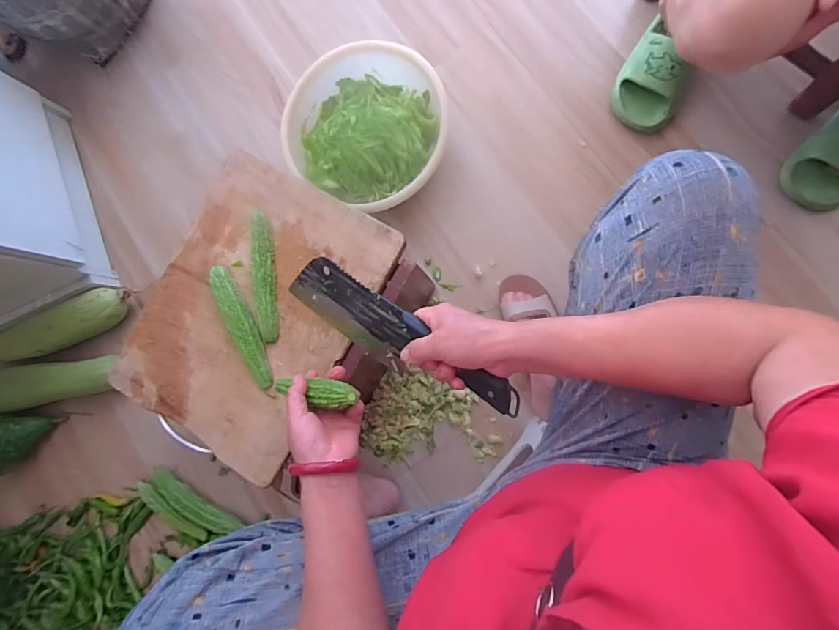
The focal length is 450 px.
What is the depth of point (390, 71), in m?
0.752
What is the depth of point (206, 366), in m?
0.626
